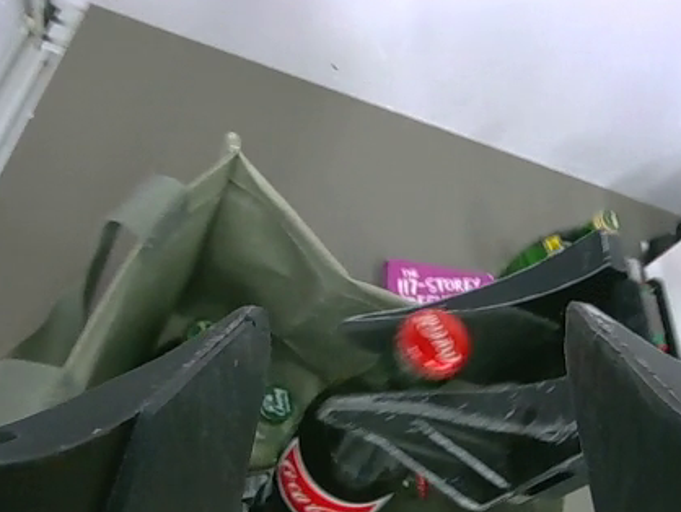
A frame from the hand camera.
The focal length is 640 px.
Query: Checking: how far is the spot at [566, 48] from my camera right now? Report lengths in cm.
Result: 69.9 cm
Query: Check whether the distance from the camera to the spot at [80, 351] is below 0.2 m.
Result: no
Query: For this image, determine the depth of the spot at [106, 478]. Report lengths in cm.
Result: 7.8 cm
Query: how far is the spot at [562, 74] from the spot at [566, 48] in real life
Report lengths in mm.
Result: 42 mm
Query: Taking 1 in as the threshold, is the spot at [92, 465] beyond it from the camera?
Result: yes
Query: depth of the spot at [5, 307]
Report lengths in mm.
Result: 598 mm
